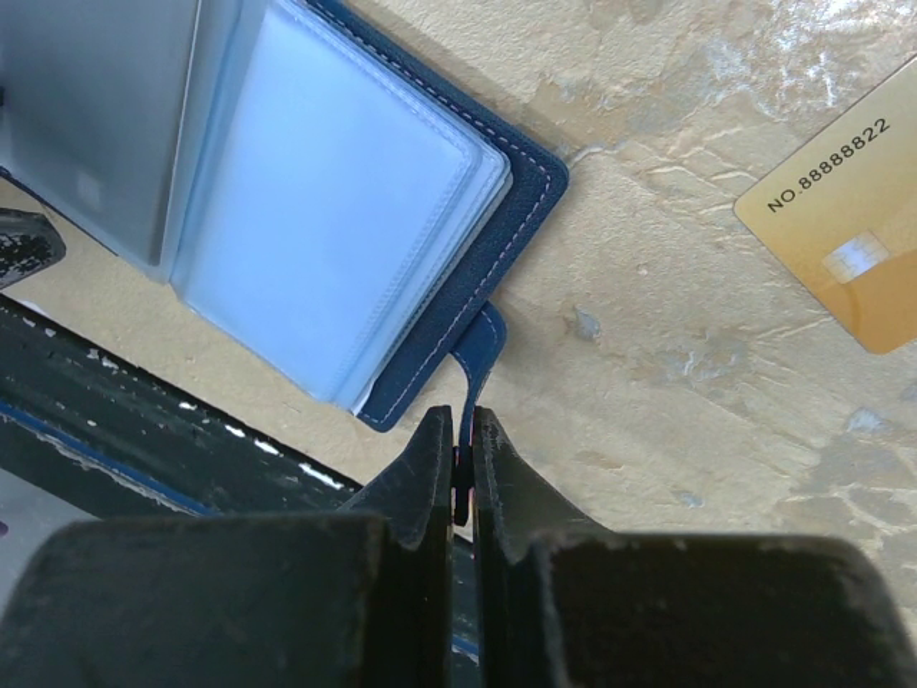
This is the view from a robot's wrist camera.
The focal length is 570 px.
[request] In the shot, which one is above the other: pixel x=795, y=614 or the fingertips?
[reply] the fingertips
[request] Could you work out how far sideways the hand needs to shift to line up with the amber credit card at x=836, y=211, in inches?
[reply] right: 3.1 in
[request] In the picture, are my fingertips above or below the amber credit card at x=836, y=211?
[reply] below
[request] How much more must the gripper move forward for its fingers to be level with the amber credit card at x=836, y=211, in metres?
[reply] roughly 0.018 m
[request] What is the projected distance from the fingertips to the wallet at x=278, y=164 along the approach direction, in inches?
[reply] roughly 1.5 in
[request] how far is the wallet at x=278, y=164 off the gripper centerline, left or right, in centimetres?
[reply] left: 4.4 cm
